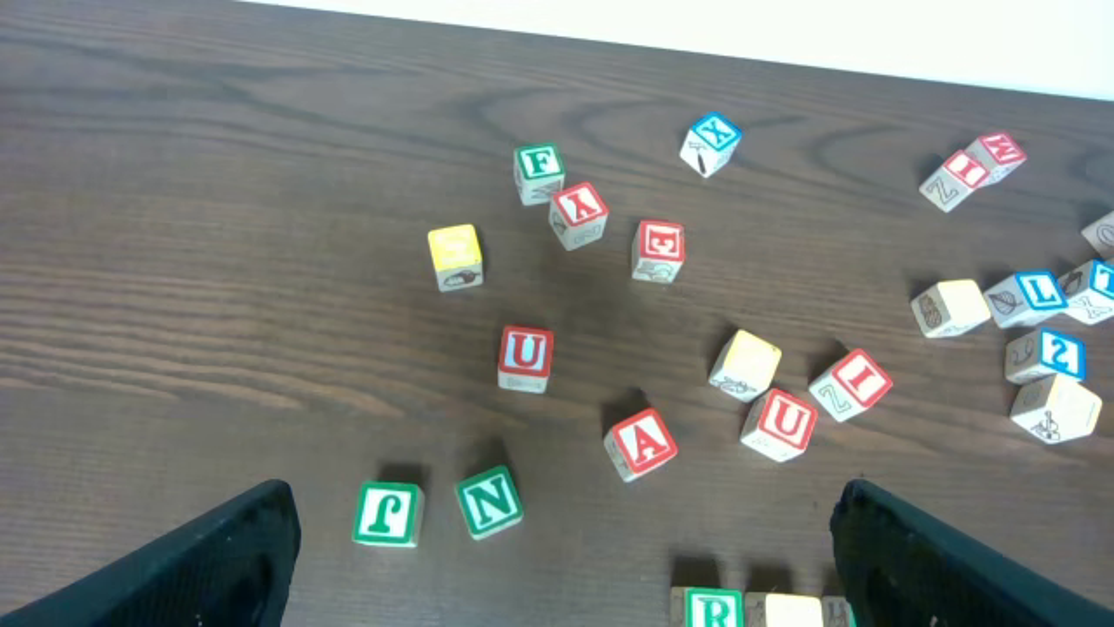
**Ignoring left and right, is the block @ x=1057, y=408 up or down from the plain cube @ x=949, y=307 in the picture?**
Down

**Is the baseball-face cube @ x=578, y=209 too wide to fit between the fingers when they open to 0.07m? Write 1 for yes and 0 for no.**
0

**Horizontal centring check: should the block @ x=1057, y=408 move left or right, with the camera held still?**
Left

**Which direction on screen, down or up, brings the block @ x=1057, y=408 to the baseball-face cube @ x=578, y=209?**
Up

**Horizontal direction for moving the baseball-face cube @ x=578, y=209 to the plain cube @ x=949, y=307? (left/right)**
Right

